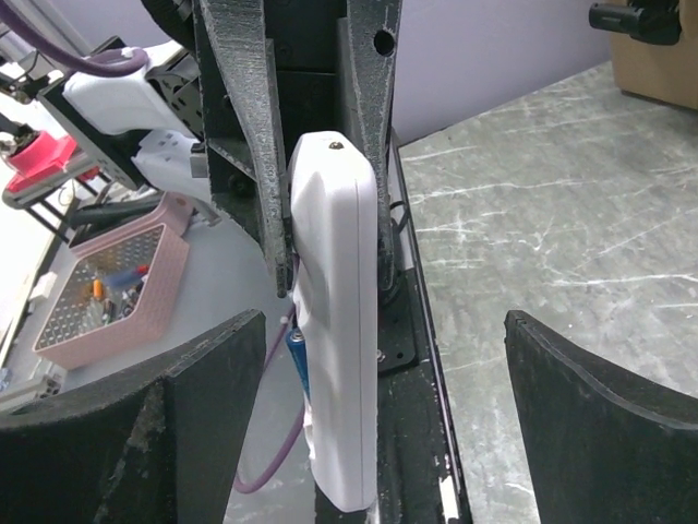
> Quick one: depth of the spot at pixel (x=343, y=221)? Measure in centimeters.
Its depth is about 12.1 cm.
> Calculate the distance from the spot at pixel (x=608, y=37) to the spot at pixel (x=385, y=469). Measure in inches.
Looks like 24.1 in.
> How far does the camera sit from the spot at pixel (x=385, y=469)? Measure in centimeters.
38.4 cm.
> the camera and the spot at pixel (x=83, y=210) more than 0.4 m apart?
yes
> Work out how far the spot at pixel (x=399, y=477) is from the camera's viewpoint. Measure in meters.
It's roughly 0.375 m from the lens.
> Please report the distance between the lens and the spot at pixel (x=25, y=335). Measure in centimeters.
Its depth is about 272.6 cm.
